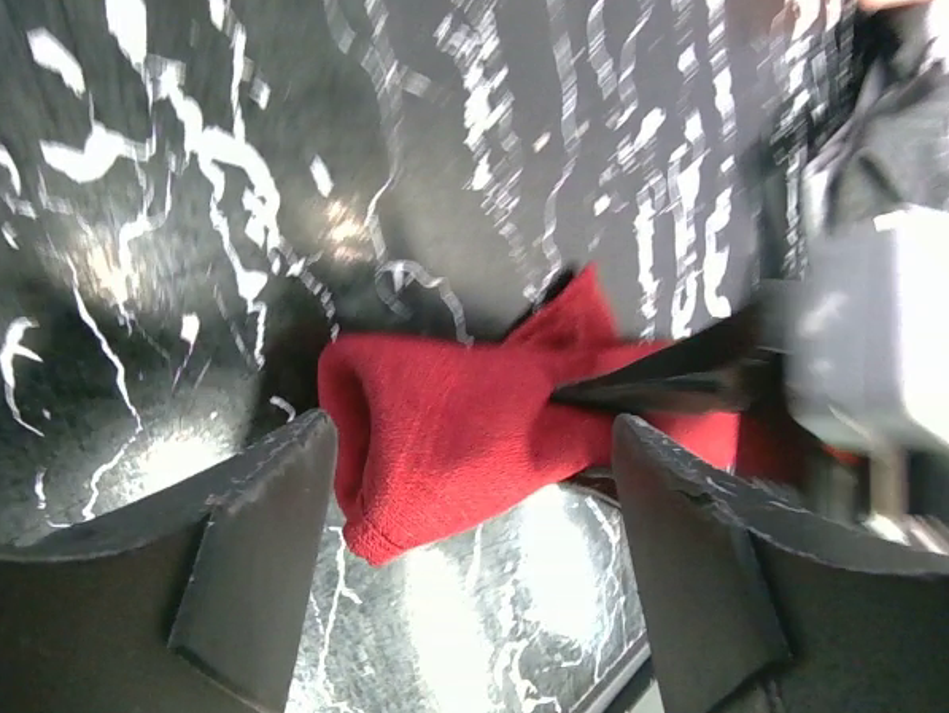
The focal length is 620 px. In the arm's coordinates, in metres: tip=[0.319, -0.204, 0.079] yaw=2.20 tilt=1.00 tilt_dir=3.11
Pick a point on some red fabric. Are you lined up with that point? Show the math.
Red fabric: pixel (453, 433)
Where the gripper would land if it went straight down: (386, 401)
Gap right in the image ≈ 0.019 m
Gap up in the image ≈ -0.011 m
Image right, in the arm's axes = (cos(yaw), sin(yaw)) = (cos(2.20), sin(2.20)) = (-0.589, 0.808)
Image up, in the arm's axes = (-sin(yaw), cos(yaw)) = (-0.808, -0.589)
Move = gap right × image right + gap up × image up = 0.019 × (-0.589, 0.808) + (-0.011) × (-0.808, -0.589) = (-0.002, 0.022) m
Goal = tip + move = (0.319, -0.204) + (-0.002, 0.022) = (0.317, -0.182) m
Distance to move = √((-0.002)² + 0.022²) = 0.022 m
Lined up (within 0.02 m)? 0.022 ≥ 0.02, so no
